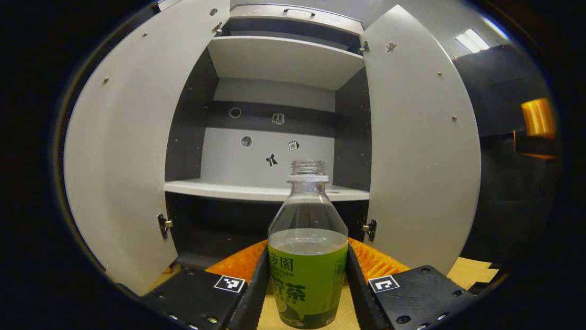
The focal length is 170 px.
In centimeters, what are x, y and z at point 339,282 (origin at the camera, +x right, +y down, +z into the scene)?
(3.1, 10.0, 9.5)

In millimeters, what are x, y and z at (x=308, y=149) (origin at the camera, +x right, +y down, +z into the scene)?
(53, -61, 596)

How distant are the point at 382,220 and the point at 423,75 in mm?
332

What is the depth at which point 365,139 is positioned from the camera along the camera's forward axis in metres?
0.397

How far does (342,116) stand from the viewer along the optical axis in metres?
0.544

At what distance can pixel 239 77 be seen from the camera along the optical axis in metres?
0.529

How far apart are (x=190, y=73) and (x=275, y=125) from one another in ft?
1.149

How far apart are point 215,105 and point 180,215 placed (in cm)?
41.6

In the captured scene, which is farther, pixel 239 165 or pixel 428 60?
pixel 239 165

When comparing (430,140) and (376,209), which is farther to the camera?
(376,209)

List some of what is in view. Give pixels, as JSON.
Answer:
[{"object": "clear bottle", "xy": [306, 267]}, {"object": "cabinet", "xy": [267, 189]}]

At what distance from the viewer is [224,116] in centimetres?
53.3

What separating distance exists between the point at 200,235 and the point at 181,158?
10.48 inches

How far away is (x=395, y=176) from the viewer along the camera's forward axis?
0.919 feet

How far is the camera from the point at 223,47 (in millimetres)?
342

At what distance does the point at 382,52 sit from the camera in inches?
11.33

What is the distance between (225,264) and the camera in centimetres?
9.5

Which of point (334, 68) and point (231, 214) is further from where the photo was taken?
point (231, 214)
